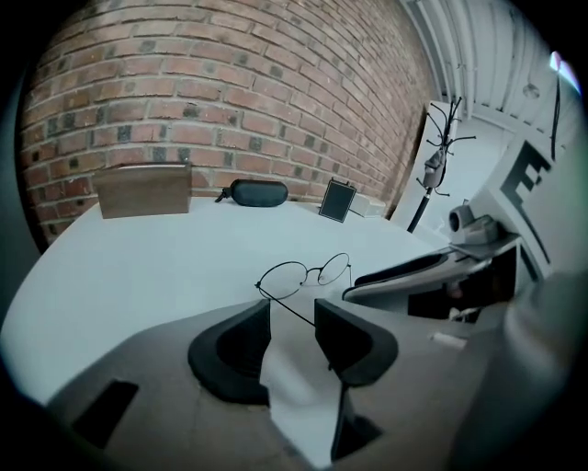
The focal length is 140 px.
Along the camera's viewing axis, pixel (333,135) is 48.2 centimeters out.
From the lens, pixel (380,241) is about 39.4 centimeters away.
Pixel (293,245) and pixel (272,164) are 30.5 centimeters apart.
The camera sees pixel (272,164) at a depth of 42.3 centimeters.
